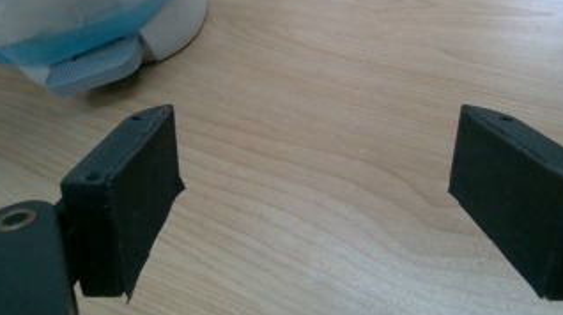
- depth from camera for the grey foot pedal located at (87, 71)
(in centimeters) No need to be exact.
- 27 cm
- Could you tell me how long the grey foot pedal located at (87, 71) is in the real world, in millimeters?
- 67 mm
